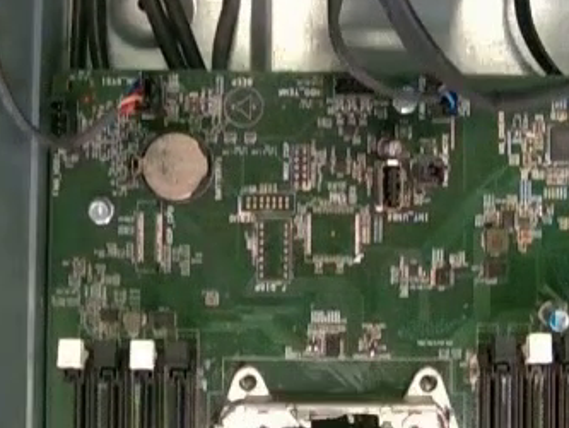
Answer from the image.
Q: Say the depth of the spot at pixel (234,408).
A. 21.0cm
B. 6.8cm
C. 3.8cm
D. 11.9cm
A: A
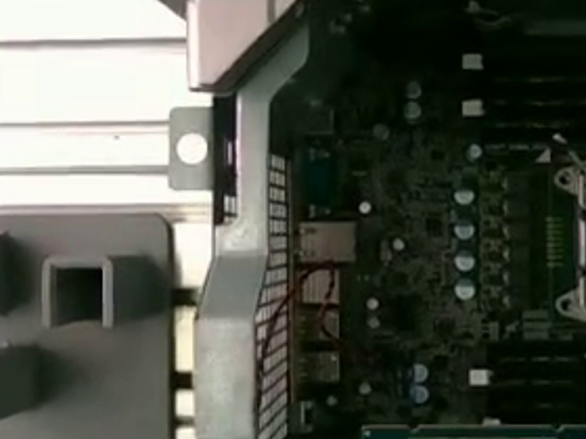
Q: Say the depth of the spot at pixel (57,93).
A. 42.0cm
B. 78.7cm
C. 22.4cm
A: A
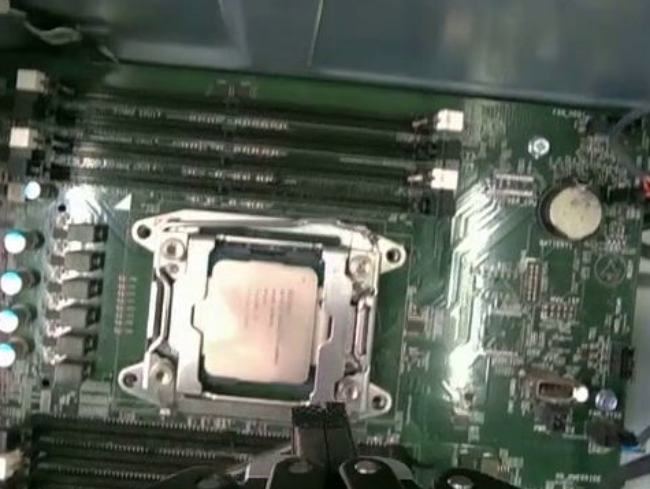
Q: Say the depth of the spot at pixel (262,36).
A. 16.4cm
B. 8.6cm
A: A
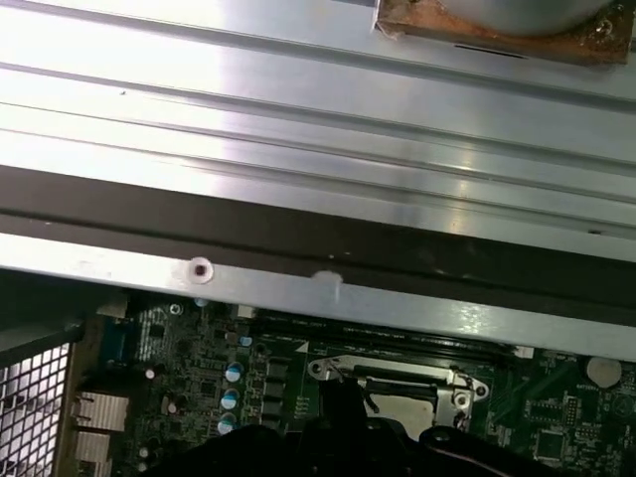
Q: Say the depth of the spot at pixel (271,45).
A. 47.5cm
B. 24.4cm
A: B
